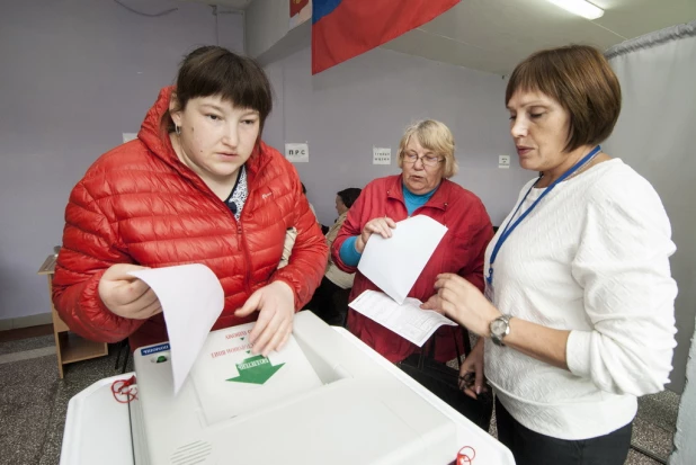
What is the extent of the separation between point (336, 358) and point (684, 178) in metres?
1.80

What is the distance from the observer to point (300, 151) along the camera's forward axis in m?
3.54

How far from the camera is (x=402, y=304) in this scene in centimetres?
107

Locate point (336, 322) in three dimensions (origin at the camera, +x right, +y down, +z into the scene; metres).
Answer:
(-0.09, 0.71, 2.75)

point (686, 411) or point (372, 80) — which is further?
point (372, 80)

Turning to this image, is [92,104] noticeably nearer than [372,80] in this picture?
Yes

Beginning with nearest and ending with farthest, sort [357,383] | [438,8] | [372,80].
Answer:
[357,383] < [438,8] < [372,80]

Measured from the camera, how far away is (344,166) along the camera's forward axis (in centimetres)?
381

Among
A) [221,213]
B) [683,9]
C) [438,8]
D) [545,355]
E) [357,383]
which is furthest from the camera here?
[683,9]

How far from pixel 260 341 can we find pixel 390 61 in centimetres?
398

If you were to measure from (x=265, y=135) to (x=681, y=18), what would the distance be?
3.65m

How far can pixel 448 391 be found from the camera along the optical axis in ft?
3.33

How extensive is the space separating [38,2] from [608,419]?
3.91 m

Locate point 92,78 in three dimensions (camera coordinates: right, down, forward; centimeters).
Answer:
(-202, -122, 275)

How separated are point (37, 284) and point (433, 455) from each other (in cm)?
362

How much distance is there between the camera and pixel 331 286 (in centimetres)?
267

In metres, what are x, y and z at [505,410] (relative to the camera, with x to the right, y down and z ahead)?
(0.38, 0.43, 0.84)

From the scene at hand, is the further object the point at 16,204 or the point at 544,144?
the point at 16,204

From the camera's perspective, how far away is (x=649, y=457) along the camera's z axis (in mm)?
1657

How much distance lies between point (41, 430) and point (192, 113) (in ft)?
6.67

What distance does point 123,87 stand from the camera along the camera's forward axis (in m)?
2.84

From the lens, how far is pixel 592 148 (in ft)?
2.33

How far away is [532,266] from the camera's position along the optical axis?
0.67 m
